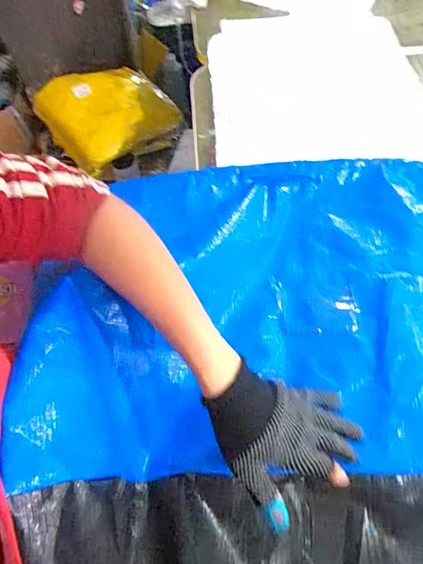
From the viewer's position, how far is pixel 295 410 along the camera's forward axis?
35.7 cm

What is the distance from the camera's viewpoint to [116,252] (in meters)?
0.348

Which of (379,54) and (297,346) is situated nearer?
(297,346)

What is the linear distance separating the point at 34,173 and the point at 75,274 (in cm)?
11.7

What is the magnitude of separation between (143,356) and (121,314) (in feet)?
0.174

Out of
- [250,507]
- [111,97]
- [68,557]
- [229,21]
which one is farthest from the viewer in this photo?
[111,97]

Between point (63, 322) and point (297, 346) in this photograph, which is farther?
point (297, 346)

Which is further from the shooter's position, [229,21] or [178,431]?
[229,21]

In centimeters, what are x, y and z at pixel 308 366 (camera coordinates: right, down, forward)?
(11.5, 10.0, 45.6)

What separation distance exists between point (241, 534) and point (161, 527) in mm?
78

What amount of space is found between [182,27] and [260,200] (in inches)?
21.33

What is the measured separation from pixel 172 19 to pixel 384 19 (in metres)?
0.448

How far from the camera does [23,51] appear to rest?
1120mm

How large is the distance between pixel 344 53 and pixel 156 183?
662 millimetres

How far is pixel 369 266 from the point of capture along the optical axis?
0.510m

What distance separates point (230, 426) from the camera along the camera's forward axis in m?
0.322

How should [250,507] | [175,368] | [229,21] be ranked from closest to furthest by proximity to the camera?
[250,507] → [175,368] → [229,21]

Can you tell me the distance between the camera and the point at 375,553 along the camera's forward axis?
381mm

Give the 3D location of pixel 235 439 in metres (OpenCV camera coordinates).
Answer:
(0.020, 0.132, 0.323)

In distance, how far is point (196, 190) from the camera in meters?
0.561

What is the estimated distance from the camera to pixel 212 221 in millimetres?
517

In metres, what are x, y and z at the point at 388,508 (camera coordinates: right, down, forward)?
(0.179, 0.229, 0.389)

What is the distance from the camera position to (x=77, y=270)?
39.1 centimetres
